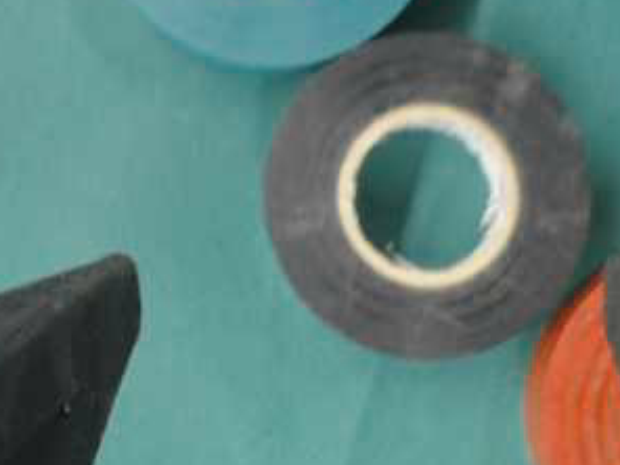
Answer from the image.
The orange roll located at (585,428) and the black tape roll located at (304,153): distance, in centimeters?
Around 7.7 cm.
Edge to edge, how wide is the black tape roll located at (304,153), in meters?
Around 0.064 m.
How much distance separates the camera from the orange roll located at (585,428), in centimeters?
Around 26.8 cm.
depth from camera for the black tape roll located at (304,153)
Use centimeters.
Around 26.5 cm.
